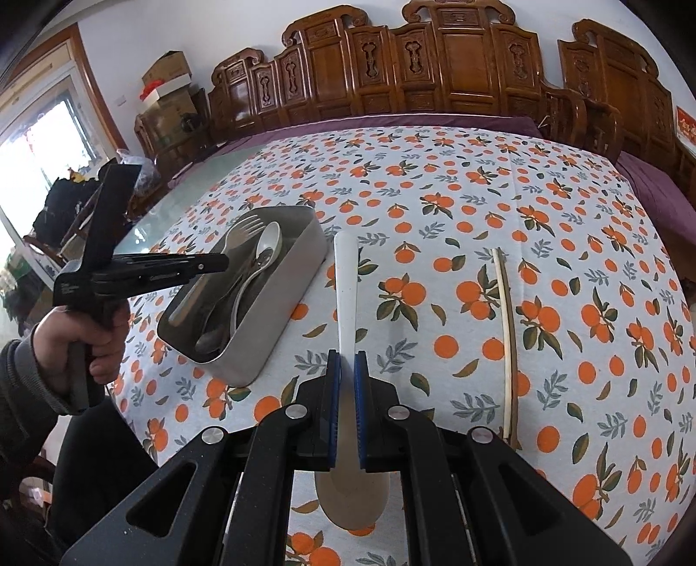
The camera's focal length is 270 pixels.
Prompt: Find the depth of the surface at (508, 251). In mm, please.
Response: 255 millimeters

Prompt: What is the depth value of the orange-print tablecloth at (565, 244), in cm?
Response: 24 centimeters

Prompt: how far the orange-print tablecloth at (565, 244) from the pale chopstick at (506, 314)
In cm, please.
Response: 15 centimeters

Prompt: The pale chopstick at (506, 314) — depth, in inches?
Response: 8 inches

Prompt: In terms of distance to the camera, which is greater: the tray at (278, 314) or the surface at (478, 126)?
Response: the surface at (478, 126)

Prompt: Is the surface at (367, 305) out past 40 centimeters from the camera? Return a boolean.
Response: false

